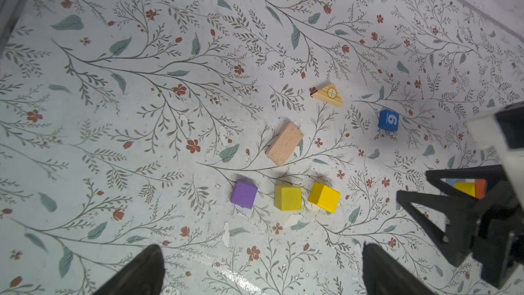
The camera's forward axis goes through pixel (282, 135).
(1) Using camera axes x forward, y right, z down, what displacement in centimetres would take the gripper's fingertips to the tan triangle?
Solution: [25.4, 10.2, -11.3]
